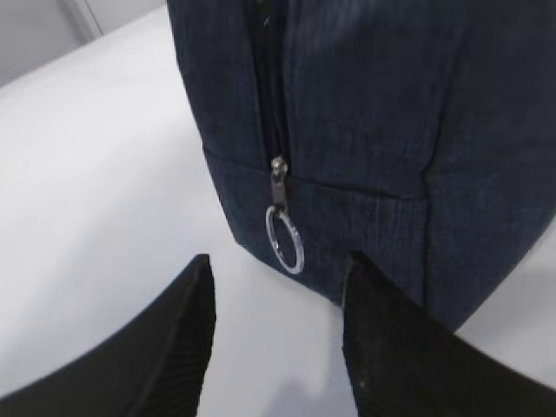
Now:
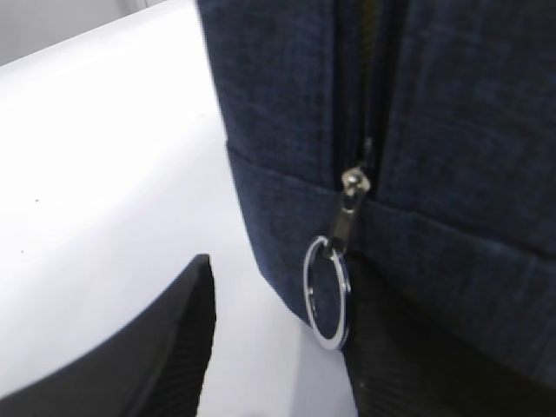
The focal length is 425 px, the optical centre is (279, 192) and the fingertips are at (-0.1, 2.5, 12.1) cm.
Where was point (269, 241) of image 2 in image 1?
[237, 210]
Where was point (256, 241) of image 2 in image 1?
[229, 212]
